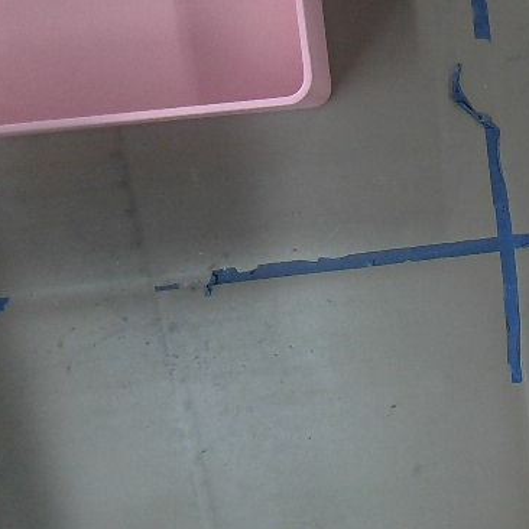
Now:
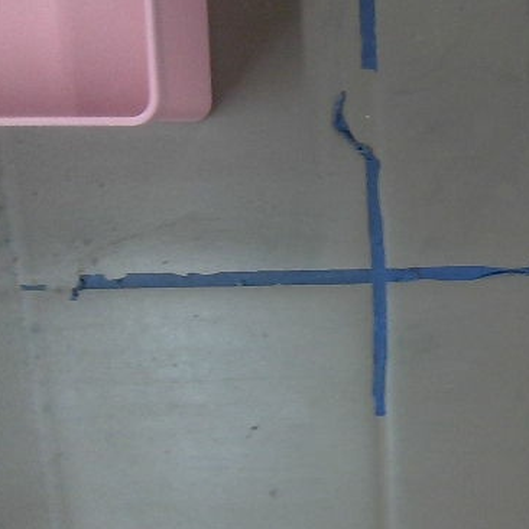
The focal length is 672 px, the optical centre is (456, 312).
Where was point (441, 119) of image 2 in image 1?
out of view
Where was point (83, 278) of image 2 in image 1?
[215, 273]
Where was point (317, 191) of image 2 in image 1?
[440, 165]
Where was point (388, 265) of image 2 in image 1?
[514, 231]
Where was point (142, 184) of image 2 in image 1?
[269, 175]
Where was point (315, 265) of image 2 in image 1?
[443, 238]
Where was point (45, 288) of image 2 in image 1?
[179, 286]
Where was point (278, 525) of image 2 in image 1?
[424, 502]
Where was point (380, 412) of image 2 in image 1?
[517, 379]
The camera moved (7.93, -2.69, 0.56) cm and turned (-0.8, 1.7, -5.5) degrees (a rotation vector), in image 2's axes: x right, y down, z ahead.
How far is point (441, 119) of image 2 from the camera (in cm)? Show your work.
Match in image 1: out of view, so can't triangulate
Depth ≈ 44.4 cm
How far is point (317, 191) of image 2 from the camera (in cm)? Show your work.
Match in image 1: (440, 165)
Lens distortion: small
Corrected for the turn = (440, 165) rotated by (0.8, -1.7, 5.5) degrees = (435, 153)
Shift in x = 435 - 317 = 118 px
Pixels from centre = 435 - 456 = -21 px
Depth = (focal length * move right - pixels from centre * move ahead) / shift = (672 * 7.93 - (-21) * 0.56) / 118 = (5328.96 - (-11.76)) / 118 = 5340.72 / 118 = 45.3 cm
